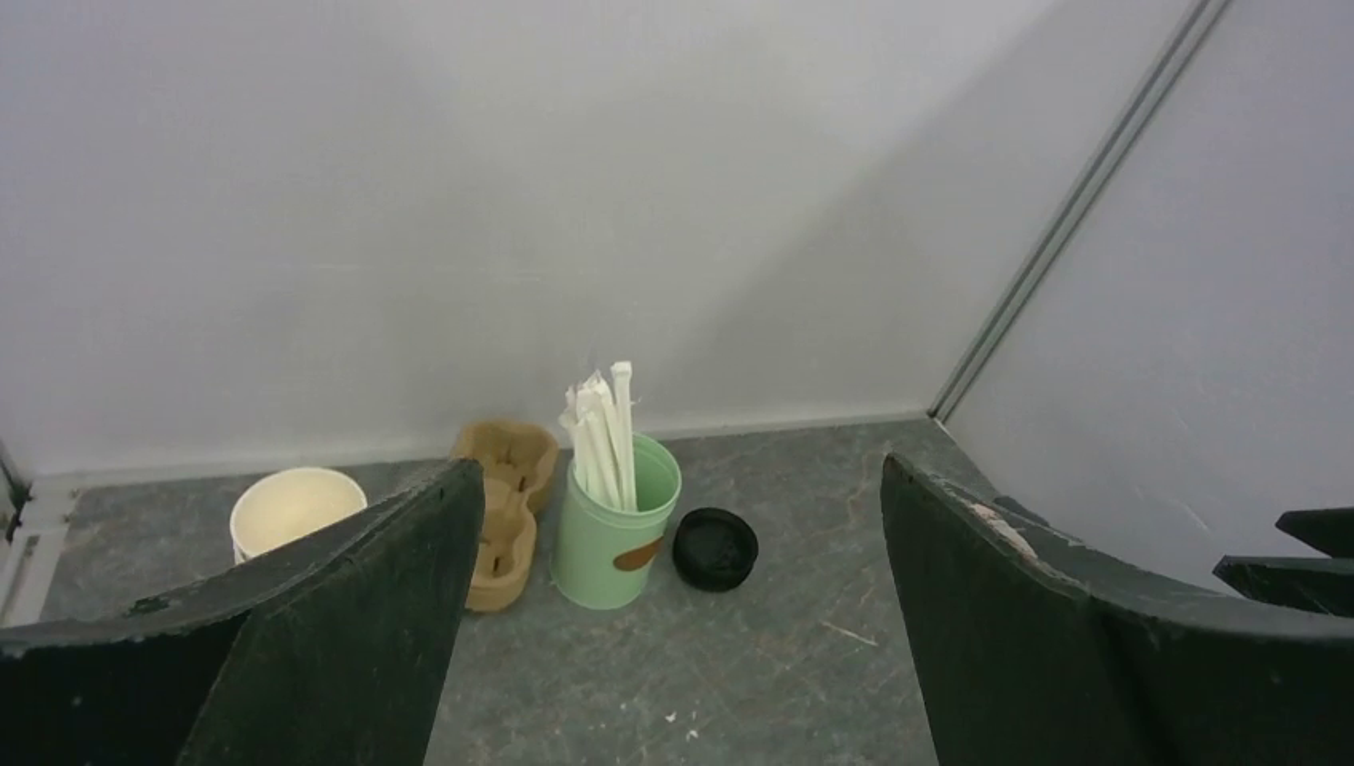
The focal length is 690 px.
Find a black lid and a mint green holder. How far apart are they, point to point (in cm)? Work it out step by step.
Black lid: pixel (717, 538), depth ~ 78.7 cm
Mint green holder: pixel (609, 541), depth ~ 64.0 cm
Difference in the image plane ~ 11.1 cm
Depth difference = 78.7 - 64.0 = 14.7 cm
Straight-line distance = sqrt(difference in the image plane**2 + depth difference**2) = sqrt(11.1**2 + 14.7**2) = 18.4 cm
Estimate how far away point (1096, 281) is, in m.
0.918
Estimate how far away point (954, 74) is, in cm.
74.2
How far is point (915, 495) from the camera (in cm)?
12.6
